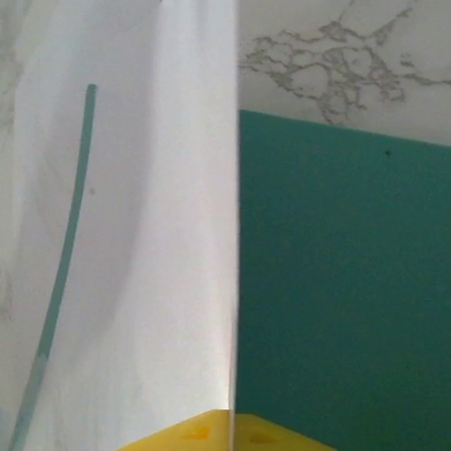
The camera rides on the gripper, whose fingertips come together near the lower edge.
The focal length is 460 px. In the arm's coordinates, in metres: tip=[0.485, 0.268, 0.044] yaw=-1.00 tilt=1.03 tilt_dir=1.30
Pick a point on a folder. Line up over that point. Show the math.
Folder: pixel (412, 325)
Going straight down, the gripper lands at: (309, 428)
Offset right in the image ≈ 0.028 m
Offset up in the image ≈ 0.022 m
Image right, in the arm's axes = (cos(yaw), sin(yaw)) = (cos(-1.00), sin(-1.00)) = (0.540, -0.841)
Image up, in the arm's axes = (-sin(yaw), cos(yaw)) = (0.841, 0.540)
Move = offset right × image right + offset up × image up = 0.028 × (0.540, -0.841) + 0.022 × (0.841, 0.540) = (0.034, -0.012) m
Target = tip + move = (0.485, 0.268) + (0.034, -0.012) = (0.519, 0.256) m
Distance to move = √(0.034² + (-0.012)²) = 0.036 m
Lined up to begin with (within 0.02 m)? 0.036 ≥ 0.02, so no
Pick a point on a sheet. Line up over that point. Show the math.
Sheet: pixel (148, 270)
Going straight down, the gripper lands at: (309, 428)
Offset right in the image ≈ -0.077 m
Offset up in the image ≈ 0.053 m
Image right, in the arm's axes = (cos(yaw), sin(yaw)) = (cos(-1.00), sin(-1.00)) = (0.540, -0.841)
Image up, in the arm's axes = (-sin(yaw), cos(yaw)) = (0.841, 0.540)
Move = offset right × image right + offset up × image up = -0.077 × (0.540, -0.841) + 0.053 × (0.841, 0.540) = (0.003, 0.093) m
Target = tip + move = (0.485, 0.268) + (0.003, 0.093) = (0.488, 0.361) m
Distance to move = √(0.003² + 0.093²) = 0.093 m
Lined up to begin with (within 0.02 m)? 0.093 ≥ 0.02, so no
